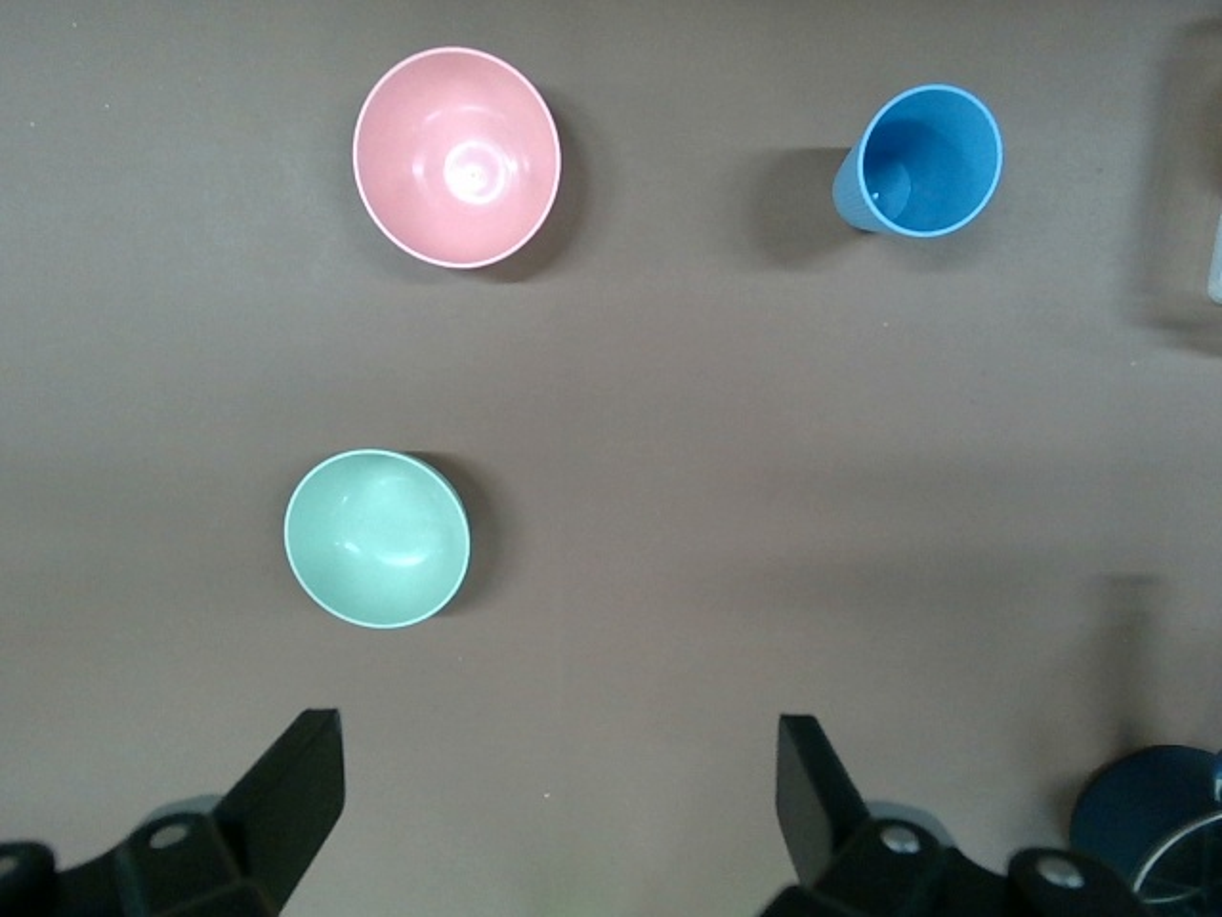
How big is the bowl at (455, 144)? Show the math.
True span ≈ 13.8 cm
Opposite edges: (457, 48), (457, 266)
Apparent span = 266 − 48 = 218 px
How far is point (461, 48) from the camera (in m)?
0.473
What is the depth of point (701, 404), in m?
0.567
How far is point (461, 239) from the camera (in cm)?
52.7
